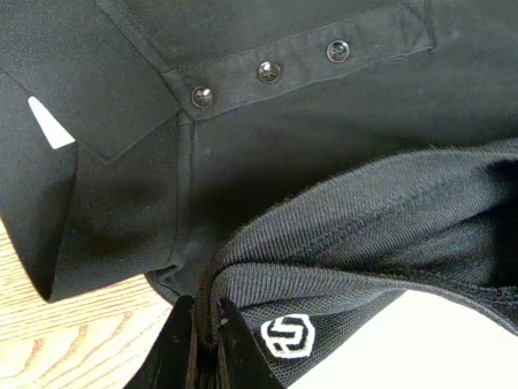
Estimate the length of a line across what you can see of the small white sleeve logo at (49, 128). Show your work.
Real size ≈ 2.7 cm
Edge pixels: (30, 107), (65, 145)
Size in pixels = √((65 − 30)² + (145 − 107)²) = 52 px
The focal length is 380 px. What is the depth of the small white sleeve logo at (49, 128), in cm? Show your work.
Distance from the camera = focal length × real size ÷ size in pixels = 380 × 2.7 ÷ 52 = 19.7 cm
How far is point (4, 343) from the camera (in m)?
0.243
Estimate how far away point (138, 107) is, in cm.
20.0
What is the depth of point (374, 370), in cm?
26.9
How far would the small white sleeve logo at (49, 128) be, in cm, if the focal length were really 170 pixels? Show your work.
Distance from the camera = focal length × real size ÷ size in pixels = 170 × 2.7 ÷ 52 = 8.8 cm
